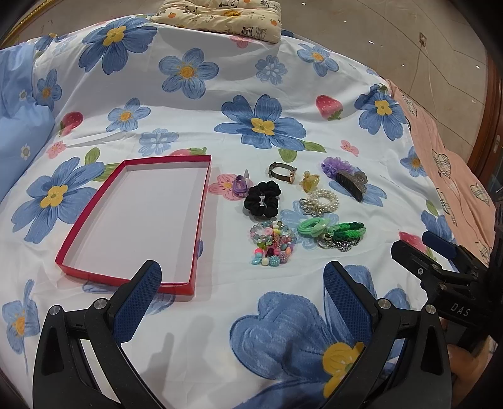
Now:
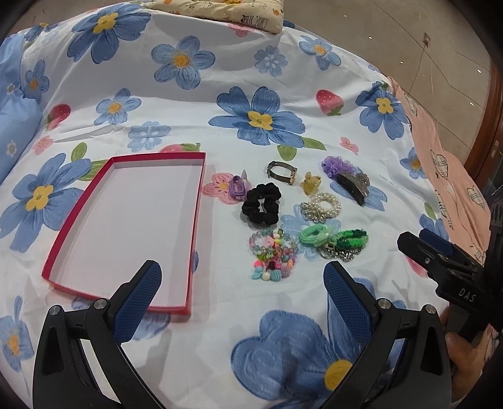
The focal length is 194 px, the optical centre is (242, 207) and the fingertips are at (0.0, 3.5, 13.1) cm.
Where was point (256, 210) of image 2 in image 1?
[256, 204]
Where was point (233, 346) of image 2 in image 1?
[232, 323]
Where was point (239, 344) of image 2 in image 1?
[238, 322]
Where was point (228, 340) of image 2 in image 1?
[228, 317]
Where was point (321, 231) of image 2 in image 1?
[318, 223]
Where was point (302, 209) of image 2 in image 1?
[301, 204]
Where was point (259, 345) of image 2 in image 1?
[257, 323]
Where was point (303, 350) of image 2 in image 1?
[299, 329]
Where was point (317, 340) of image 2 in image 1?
[313, 321]
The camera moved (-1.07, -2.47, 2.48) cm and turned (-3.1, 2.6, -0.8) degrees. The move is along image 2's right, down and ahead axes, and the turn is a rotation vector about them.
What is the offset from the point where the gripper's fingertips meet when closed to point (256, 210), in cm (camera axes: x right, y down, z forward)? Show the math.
Match in image 1: (256, 204)
Lens distortion: small
Corrected for the turn = (256, 204) rotated by (3.1, -2.6, 0.8) degrees = (247, 194)
Disparity in y = 194 - 210 = -16 px
Pixels from centre = 194 - 207 = -13 px
Depth = (focal length * move down - pixels from centre * move ahead) / disparity = (194 * (-2.47) - (-13) * 2.48) / (-16) = (-479.18 - (-32.24)) / (-16) = -446.94 / (-16) = 27.9 cm
Right of the camera = (x - centre x) * depth / focal length = (256 - 242) * 27.9 / 194 = 2.0 cm
Down from the camera = (y - centre y) * depth / focal length = (210 - 207) * 27.9 / 194 = 0.4 cm
Offset = (right, down, depth) - fingertips = (2.0, 0.4, 27.9) - (0.0, 3.5, 13.1) = (2.0, -3.1, 14.8) cm
Would closing now pinch that exact spot? no
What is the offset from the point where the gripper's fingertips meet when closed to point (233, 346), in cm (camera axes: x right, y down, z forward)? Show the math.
Match in image 1: (232, 323)
Lens distortion: too large to triangulate
Depth by eye ≈ 14.8 cm
Right of the camera ≈ -0.9 cm
Down from the camera ≈ 13.1 cm
Offset = (right, down, depth) - fingertips = (-0.9, 13.1, 14.8) - (0.0, 3.5, 13.1) = (-0.9, 9.6, 1.7) cm
Would closing now pinch that exact spot? no
